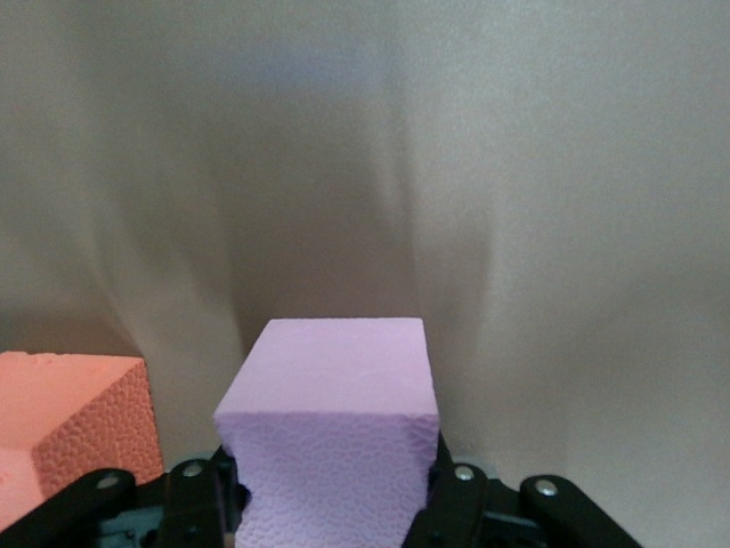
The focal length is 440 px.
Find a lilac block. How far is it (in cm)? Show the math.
Position in the image: (327, 413)
Edge pixels: (219, 433), (437, 433)
Size in pixels = 437 - 219 = 218 px
Physical size ≈ 5.7 cm
Depth = focal length * physical size / size in pixels = 440 * 5.7 / 218 = 11.5 cm
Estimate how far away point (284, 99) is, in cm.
14.9
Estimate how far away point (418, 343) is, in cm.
14.9
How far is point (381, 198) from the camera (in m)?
0.156
